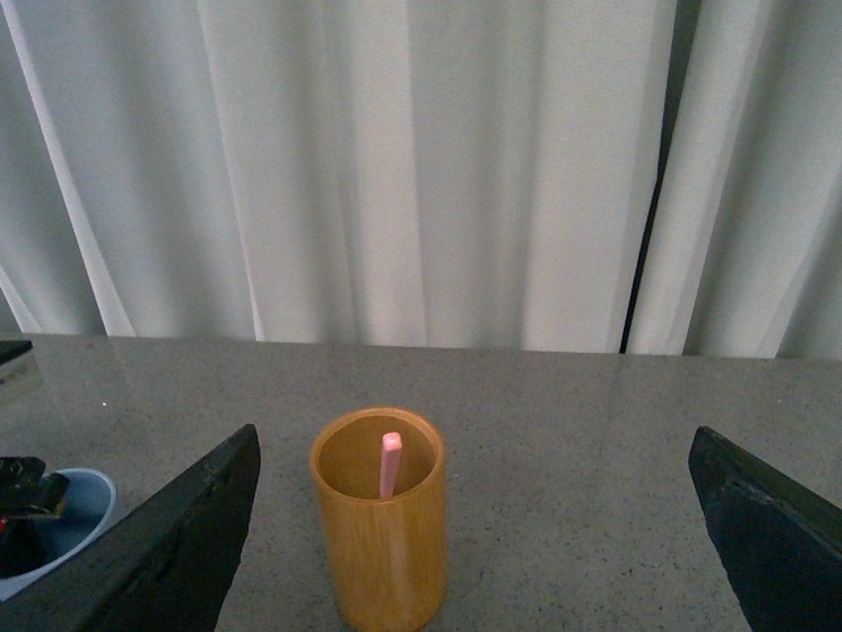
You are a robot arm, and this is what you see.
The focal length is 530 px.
sideways offset the pink chopstick near (390, 457) vs gripper
[cm] Positive means right.
-2.2
Tell me the sideways distance I'd have to cover to line up with the cup near (387, 558). [cm] Use signs: + is right.
-2.8
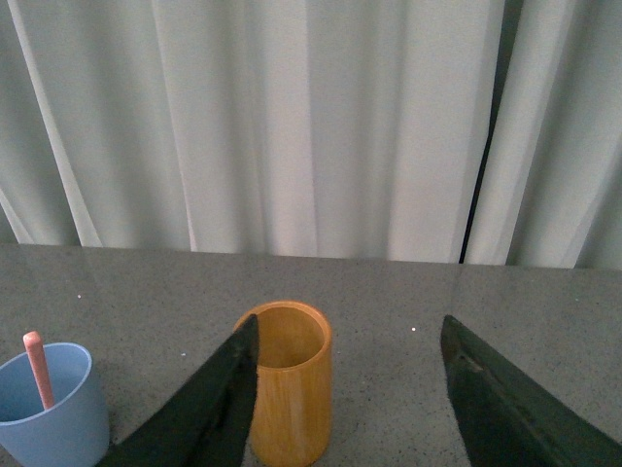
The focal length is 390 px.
sideways offset the cup near (65, 435) vs gripper
[cm] Positive means right.
-19.6
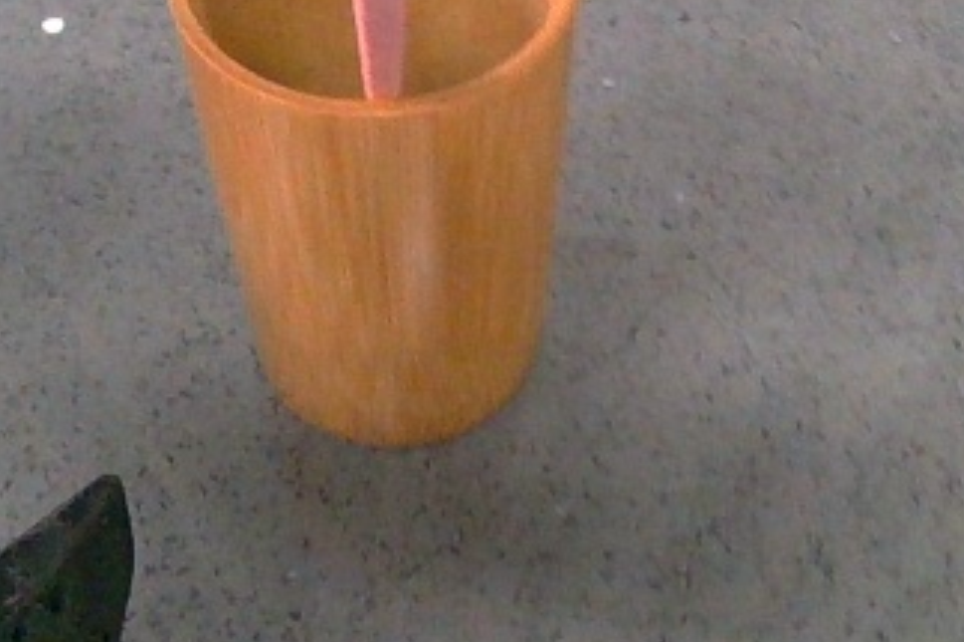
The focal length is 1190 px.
sideways offset the cup near (392, 222) vs gripper
[cm] Use signs: + is right.
-2.9
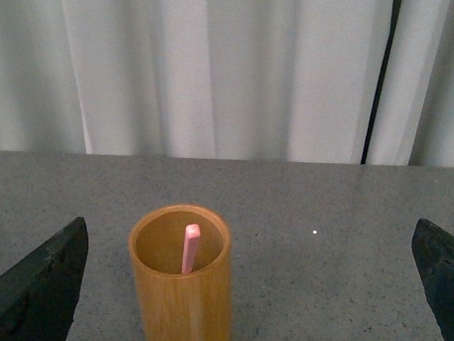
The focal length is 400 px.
sideways offset the cup near (186, 308) vs gripper
[cm] Use signs: + is right.
-2.6
